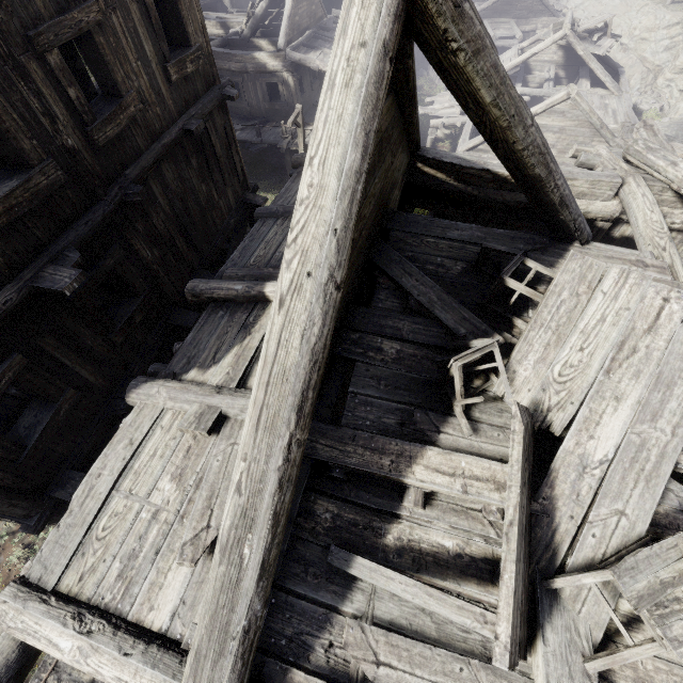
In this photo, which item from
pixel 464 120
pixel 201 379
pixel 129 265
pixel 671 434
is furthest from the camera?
pixel 464 120

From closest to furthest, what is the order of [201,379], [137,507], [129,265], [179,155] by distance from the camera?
[137,507] → [201,379] → [129,265] → [179,155]

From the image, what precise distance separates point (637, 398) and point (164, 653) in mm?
4474

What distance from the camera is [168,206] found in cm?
729

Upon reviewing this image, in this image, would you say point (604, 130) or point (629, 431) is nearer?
point (629, 431)

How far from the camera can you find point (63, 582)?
3213 mm

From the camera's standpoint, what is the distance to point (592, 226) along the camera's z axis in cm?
724

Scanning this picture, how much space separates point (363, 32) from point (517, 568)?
3.79m

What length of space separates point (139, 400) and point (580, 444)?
16.0 ft

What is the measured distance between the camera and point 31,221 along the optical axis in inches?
191

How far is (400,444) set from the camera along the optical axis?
11.1 feet

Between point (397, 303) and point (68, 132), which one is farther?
point (68, 132)

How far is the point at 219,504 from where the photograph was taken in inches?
126

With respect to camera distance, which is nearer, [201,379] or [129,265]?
[201,379]

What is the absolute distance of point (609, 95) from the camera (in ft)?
71.5

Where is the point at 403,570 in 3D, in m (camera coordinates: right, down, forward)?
(0.55, 2.02, 3.02)

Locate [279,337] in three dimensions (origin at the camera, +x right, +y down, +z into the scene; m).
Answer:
(-0.42, -0.02, 2.28)

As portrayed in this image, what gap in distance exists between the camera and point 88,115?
5.27 meters

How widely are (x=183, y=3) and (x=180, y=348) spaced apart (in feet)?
22.4

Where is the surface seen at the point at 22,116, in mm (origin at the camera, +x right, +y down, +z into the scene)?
(-4198, -2960, 4500)

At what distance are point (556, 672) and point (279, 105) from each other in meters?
23.6

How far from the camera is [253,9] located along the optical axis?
18.7m

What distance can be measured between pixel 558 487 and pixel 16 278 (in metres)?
7.03
